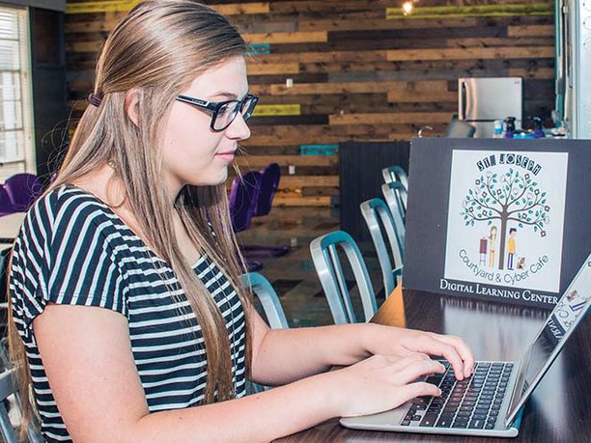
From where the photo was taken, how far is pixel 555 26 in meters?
9.19

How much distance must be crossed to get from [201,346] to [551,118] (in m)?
8.28

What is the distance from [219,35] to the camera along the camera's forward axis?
140 centimetres

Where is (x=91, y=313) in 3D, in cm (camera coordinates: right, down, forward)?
(-28, 12, 123)

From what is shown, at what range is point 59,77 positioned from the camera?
36.6 ft

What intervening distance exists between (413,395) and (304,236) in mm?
7810

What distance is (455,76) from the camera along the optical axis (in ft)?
33.5

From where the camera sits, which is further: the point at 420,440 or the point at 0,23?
the point at 0,23

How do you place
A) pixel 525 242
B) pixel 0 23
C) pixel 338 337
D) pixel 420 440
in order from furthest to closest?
pixel 0 23 → pixel 525 242 → pixel 338 337 → pixel 420 440

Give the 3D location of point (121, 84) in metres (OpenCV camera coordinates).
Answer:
(-0.27, -0.21, 1.39)

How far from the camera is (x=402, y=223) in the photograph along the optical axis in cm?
452

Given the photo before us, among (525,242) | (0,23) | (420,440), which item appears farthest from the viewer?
(0,23)

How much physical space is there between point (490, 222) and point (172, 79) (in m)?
1.04

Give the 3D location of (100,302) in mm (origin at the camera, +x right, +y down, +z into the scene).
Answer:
(-267, 112, 1246)

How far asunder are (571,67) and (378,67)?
21.9 ft

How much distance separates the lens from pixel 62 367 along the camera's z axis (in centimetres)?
120

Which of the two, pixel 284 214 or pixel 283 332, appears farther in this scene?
pixel 284 214

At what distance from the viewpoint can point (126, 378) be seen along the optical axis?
48.0 inches

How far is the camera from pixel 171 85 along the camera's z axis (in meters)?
1.36

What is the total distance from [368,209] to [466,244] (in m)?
1.41

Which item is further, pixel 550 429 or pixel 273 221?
pixel 273 221

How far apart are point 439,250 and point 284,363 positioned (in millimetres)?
719

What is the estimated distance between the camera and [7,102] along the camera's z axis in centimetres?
1024
